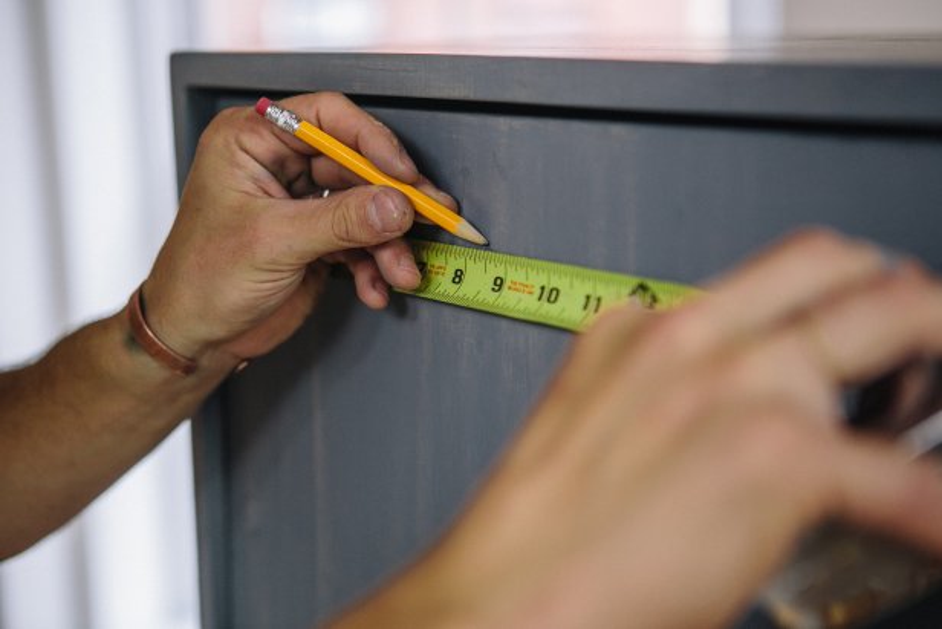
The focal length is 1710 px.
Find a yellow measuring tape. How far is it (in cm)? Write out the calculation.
Pixel: (532, 286)
Opposite edges: (419, 268), (695, 293)
Apparent size = sqrt((695 - 419)^2 + (293 - 268)^2) = 277 px
True size: about 14.2 cm
Depth = focal length * true size / apparent size = 1710 * 14.2 / 277 = 87.7 cm
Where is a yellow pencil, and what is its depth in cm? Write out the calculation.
Pixel: (366, 169)
Opposite edges: (259, 101), (485, 242)
Apparent size = sqrt((485 - 259)^2 + (242 - 101)^2) = 266 px
True size: about 14.7 cm
Depth = focal length * true size / apparent size = 1710 * 14.7 / 266 = 94.5 cm
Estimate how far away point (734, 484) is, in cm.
61.0
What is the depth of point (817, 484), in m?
0.61
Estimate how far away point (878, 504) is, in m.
0.60
